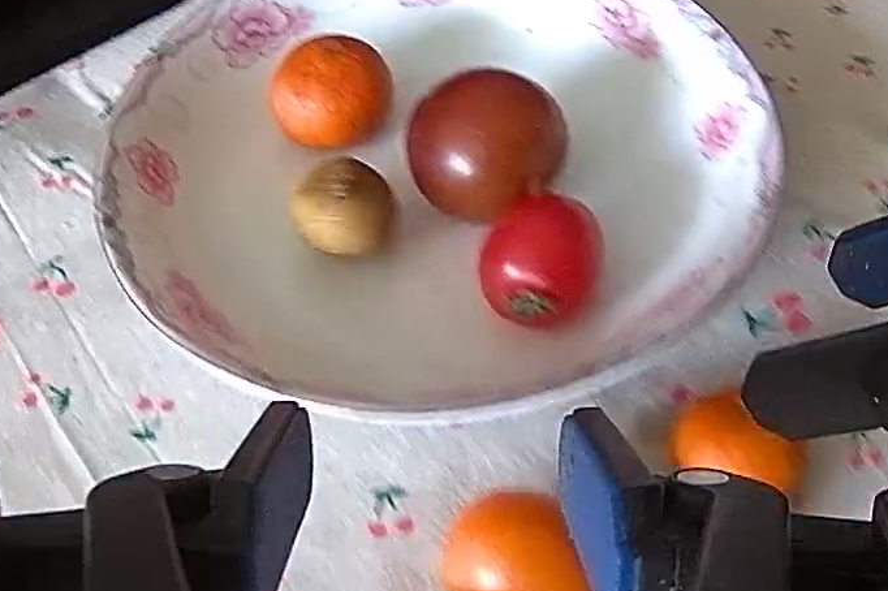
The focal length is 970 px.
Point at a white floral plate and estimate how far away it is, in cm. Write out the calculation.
Pixel: (671, 117)
Endpoints: (99, 173), (780, 173)
Size in the image = 780 - 99 = 681 px
Actual size ≈ 17.5 cm
Depth = focal length × actual size / size in the image = 970 × 17.5 / 681 = 24.9 cm
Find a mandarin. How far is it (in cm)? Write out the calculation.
Pixel: (331, 89)
Endpoints: (270, 92), (391, 92)
Size in the image = 391 - 270 = 121 px
Actual size ≈ 3.4 cm
Depth = focal length × actual size / size in the image = 970 × 3.4 / 121 = 27.3 cm
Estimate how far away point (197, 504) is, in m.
0.101
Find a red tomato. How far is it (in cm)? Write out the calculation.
Pixel: (541, 259)
Endpoints: (541, 194), (541, 326)
Size in the image = 326 - 194 = 132 px
Actual size ≈ 3.1 cm
Depth = focal length × actual size / size in the image = 970 × 3.1 / 132 = 22.8 cm
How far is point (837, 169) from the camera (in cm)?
27.3
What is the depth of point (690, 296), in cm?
21.5
